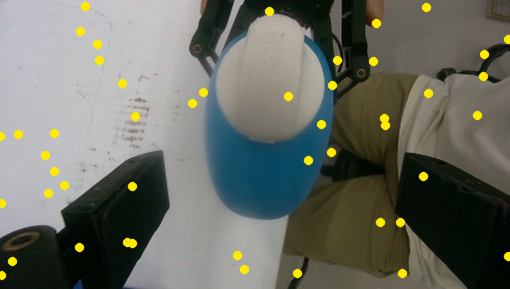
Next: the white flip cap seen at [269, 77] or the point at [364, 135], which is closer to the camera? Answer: The white flip cap seen at [269, 77].
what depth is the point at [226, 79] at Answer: About 8.3 centimeters.
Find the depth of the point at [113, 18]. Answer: About 38.1 centimeters.
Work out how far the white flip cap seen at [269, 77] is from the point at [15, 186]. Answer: About 45.0 centimeters.
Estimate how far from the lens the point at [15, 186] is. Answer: About 36.2 centimeters.
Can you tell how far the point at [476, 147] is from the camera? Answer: About 39.0 centimeters.
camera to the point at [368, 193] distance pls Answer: About 50.6 centimeters.
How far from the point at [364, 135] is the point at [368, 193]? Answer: About 11.3 centimeters.
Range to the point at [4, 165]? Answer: About 36.3 centimeters.
